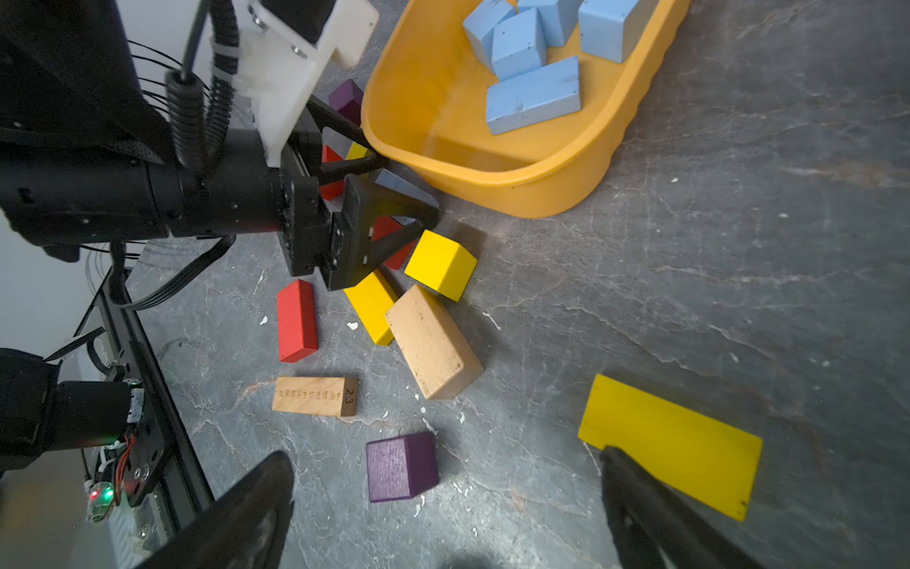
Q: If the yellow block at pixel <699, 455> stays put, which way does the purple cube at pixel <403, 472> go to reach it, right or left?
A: Right
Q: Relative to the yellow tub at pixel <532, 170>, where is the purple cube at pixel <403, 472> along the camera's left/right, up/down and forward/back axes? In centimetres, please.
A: Left by 6.0 centimetres, then down by 13.9 centimetres, then forward by 3.1 centimetres
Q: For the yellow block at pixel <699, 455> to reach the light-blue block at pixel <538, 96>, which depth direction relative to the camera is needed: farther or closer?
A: Farther
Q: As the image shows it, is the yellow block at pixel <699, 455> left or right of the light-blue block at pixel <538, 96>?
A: Right
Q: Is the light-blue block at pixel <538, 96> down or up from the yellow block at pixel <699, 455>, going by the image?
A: Up
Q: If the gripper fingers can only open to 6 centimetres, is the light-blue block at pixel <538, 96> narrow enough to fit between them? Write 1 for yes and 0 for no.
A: 1
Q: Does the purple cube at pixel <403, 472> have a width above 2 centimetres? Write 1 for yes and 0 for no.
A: 1
